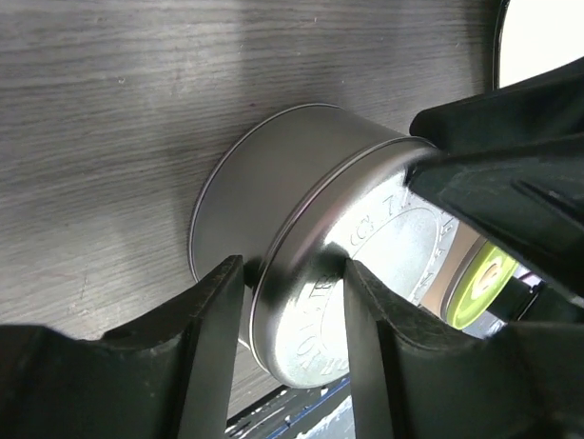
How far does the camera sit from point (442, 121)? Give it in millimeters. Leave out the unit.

173

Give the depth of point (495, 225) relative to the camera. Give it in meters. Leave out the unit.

0.144

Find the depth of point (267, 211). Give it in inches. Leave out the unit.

5.8

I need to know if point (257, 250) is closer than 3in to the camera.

no

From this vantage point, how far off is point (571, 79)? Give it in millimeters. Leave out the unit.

150

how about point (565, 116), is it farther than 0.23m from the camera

no

